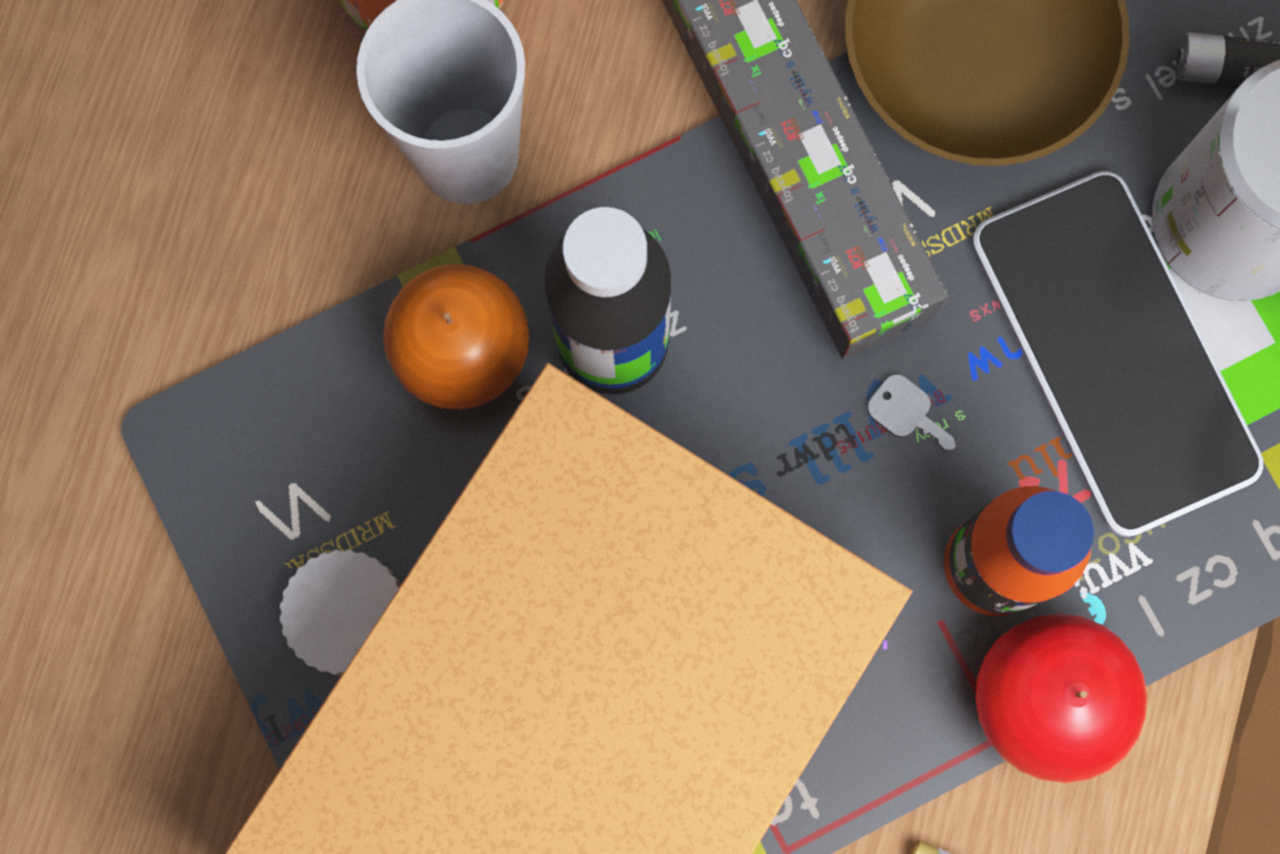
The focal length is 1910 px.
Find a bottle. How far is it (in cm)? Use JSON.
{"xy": [1019, 550], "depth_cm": 70.1}
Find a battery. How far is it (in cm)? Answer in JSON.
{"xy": [1223, 58], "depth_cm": 83.7}
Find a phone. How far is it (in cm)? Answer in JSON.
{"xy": [1116, 353], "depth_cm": 82.7}
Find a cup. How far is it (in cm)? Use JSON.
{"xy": [447, 92], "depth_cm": 83.6}
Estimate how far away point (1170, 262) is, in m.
0.83
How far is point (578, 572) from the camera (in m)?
0.73
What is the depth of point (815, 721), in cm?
72.0
